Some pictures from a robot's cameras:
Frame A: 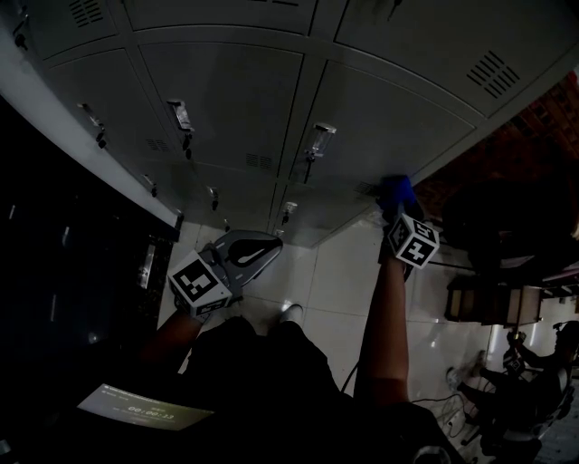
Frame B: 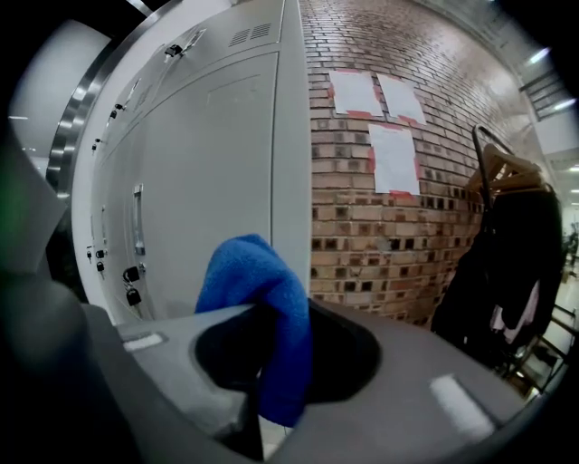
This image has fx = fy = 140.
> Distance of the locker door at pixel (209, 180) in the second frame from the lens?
Around 11.5 centimetres
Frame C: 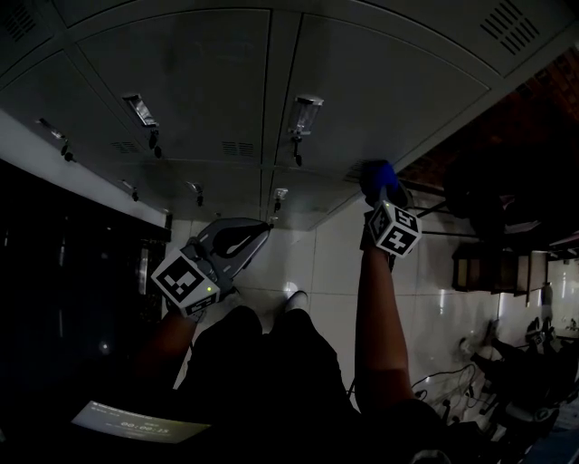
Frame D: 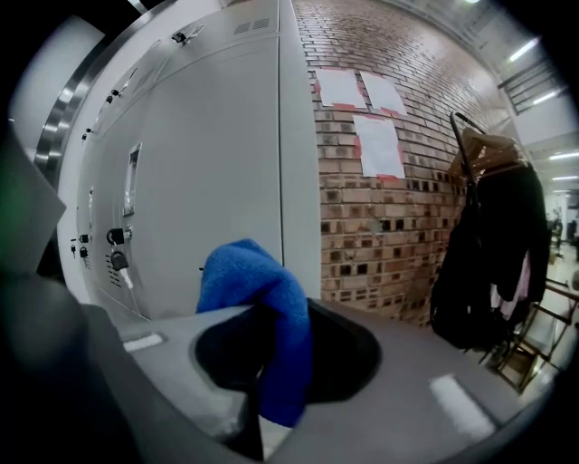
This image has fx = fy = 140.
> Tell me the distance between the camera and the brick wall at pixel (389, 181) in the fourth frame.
Around 48.7 centimetres
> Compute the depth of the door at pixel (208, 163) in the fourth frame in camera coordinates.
Around 11.0 centimetres
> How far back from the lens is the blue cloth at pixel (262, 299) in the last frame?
Around 8.5 centimetres
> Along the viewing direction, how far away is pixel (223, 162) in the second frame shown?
Around 11.1 centimetres
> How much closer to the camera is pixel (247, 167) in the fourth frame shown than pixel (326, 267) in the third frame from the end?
42.2 centimetres
